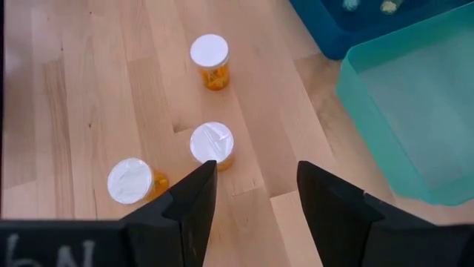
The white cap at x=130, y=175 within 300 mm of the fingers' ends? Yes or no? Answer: Yes.
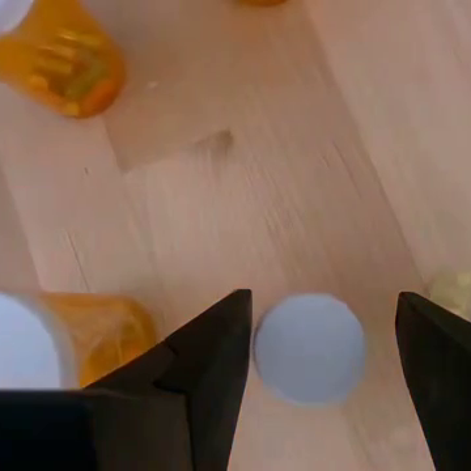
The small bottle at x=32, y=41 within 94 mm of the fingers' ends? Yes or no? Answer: No.
